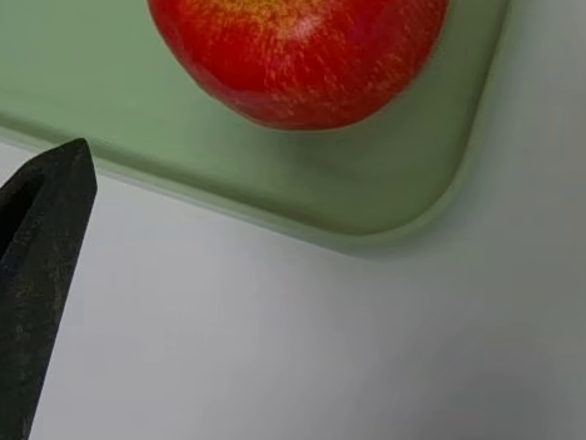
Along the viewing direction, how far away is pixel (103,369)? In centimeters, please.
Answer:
28.1 cm
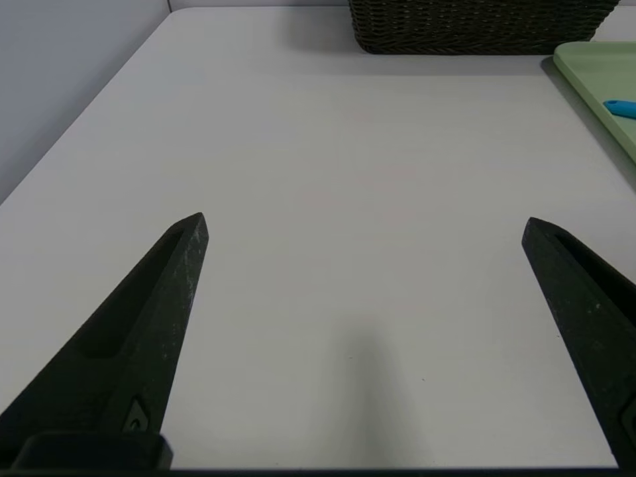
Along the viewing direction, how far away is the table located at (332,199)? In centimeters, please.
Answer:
27.6 cm
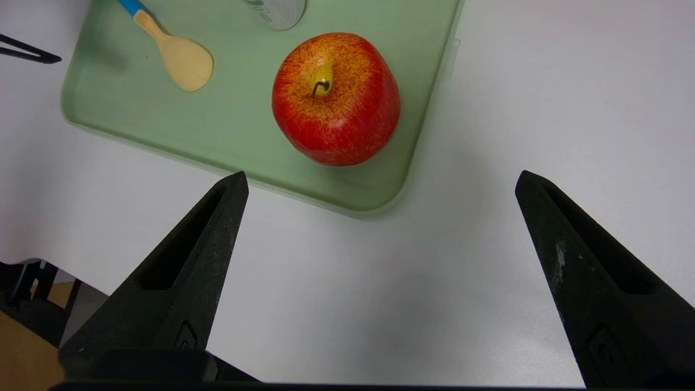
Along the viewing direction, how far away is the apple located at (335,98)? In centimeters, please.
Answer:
19.4 cm
